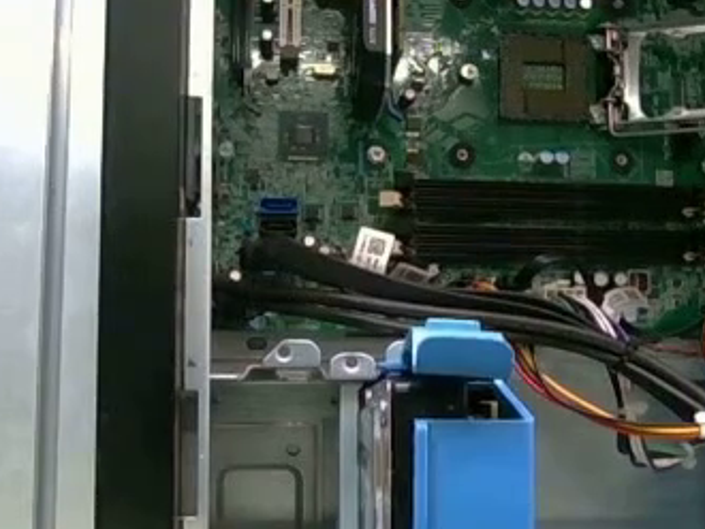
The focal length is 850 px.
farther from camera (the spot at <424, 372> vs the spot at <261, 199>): the spot at <261, 199>
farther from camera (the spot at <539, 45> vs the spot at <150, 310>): the spot at <539, 45>
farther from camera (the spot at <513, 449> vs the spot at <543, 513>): the spot at <543, 513>
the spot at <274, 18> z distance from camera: 38.0 cm
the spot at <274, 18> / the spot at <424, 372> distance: 27.0 cm
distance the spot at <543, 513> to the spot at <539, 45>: 21.7 cm
